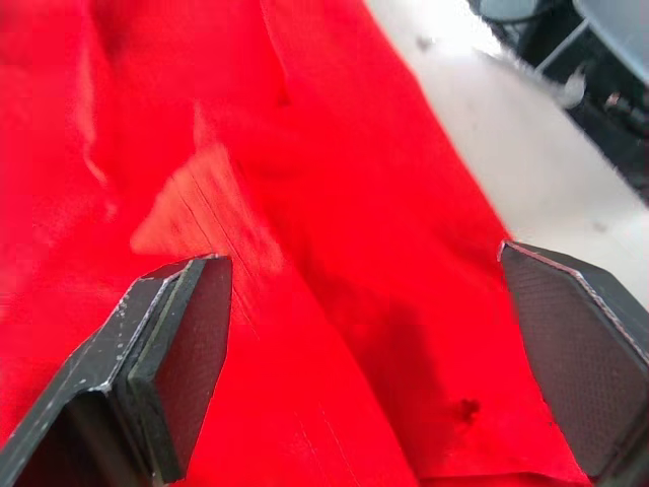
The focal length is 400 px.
(1) Taking depth into account, what's the distance between the spot at pixel column 556, row 298 and the spot at pixel column 566, row 125?
a: 14.0 centimetres
b: 20.9 centimetres
Solution: a
(2) Taking depth into account, what's the distance between the spot at pixel column 508, row 247 and the spot at pixel column 506, row 257?
Solution: 0.3 centimetres
(3) Taking depth into account, what's the distance between the spot at pixel column 221, row 225 and the spot at pixel column 175, row 366?
a: 3.3 centimetres
b: 6.0 centimetres
Solution: b
(4) Estimate the distance from the camera to the spot at pixel column 556, row 298.
a: 7.7 centimetres
b: 3.7 centimetres
c: 1.8 centimetres
d: 15.8 centimetres
Solution: a
